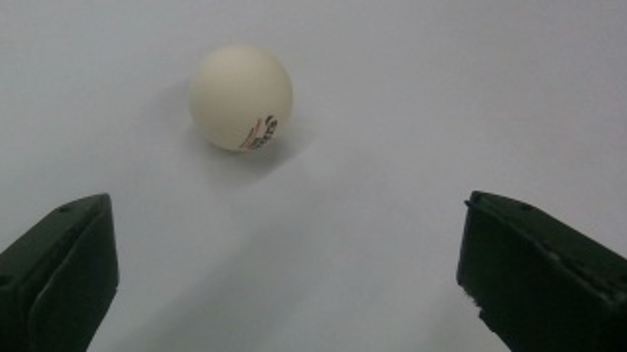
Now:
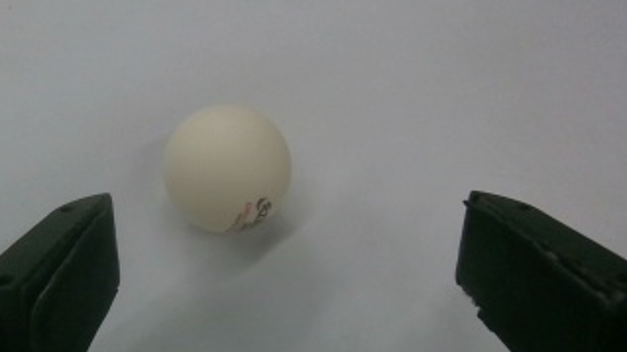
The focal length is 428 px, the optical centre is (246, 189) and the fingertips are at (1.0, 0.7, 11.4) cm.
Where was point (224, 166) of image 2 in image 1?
[240, 90]
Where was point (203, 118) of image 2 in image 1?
[222, 54]
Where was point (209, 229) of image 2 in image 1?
[225, 146]
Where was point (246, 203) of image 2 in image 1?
[257, 119]
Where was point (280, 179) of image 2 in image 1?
[284, 104]
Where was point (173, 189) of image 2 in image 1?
[197, 112]
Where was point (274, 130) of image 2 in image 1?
[279, 65]
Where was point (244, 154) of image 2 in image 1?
[256, 81]
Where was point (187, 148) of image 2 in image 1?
[207, 79]
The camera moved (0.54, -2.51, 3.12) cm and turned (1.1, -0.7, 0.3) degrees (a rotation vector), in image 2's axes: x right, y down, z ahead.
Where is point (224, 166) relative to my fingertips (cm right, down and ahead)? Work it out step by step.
Match in image 1: (240, 90)
Lens distortion: small
With the camera's turn undone = (240, 90) rotated by (-1.1, 0.7, -0.3) degrees = (245, 99)
Disparity in y = 99 - 166 = -67 px
Pixels from centre = 99 - 189 = -90 px
Depth = (focal length * move down - pixels from centre * move ahead) / disparity = (428 * (-2.51) - (-90) * 3.12) / (-67) = (-1074.28 - (-280.8)) / (-67) = -793.48 / (-67) = 11.8 cm
Right of the camera = (x - centre x) * depth / focal length = (224 - 246) * 11.8 / 428 = -0.6 cm
Down from the camera = (y - centre y) * depth / focal length = (166 - 189) * 11.8 / 428 = -0.6 cm
Offset = (right, down, depth) - fingertips = (-0.6, -0.6, 11.8) - (1.0, 0.7, 11.4) = (-1.6, -1.3, 0.4) cm
Would closing now pinch that exact spot? maybe
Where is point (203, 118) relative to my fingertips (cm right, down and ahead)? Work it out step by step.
Match in image 1: (222, 54)
Lens distortion: small
With the camera's turn undone = (222, 54) rotated by (-1.1, 0.7, -0.3) degrees = (227, 63)
Disparity in y = 63 - 118 = -55 px
Pixels from centre = 63 - 189 = -126 px
Depth = (focal length * move down - pixels from centre * move ahead) / disparity = (428 * (-2.51) - (-126) * 3.12) / (-55) = (-1074.28 - (-393.12)) / (-55) = -681.16 / (-55) = 12.4 cm
Right of the camera = (x - centre x) * depth / focal length = (203 - 246) * 12.4 / 428 = -1.2 cm
Down from the camera = (y - centre y) * depth / focal length = (118 - 189) * 12.4 / 428 = -2.1 cm
Offset = (right, down, depth) - fingertips = (-1.2, -2.1, 12.4) - (1.0, 0.7, 11.4) = (-2.2, -2.8, 1.0) cm
Would closing now pinch that exact spot? no
